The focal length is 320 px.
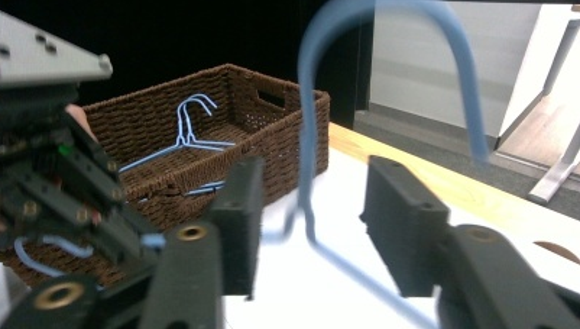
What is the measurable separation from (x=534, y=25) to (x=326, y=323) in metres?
1.56

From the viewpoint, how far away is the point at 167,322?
0.05 m

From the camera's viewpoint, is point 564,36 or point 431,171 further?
point 564,36

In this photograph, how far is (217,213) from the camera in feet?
0.24

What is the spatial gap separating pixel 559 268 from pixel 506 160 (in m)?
1.44

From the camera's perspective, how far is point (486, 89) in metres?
1.51

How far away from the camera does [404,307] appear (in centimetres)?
29.7

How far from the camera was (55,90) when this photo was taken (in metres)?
0.17

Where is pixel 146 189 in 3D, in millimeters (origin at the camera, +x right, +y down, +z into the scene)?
(-137, 23, 298)

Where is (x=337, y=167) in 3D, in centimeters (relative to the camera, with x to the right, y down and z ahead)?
(7.4, 0.4, 49.0)

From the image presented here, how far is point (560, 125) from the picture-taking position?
1.75m

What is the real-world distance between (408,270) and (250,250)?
0.04 metres

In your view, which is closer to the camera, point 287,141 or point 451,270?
point 451,270

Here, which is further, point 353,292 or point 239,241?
point 353,292

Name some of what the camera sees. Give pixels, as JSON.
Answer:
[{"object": "hook", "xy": [308, 99]}]

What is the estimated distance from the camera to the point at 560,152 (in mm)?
1549

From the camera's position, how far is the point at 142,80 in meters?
0.95

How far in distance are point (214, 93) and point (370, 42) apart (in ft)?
4.72
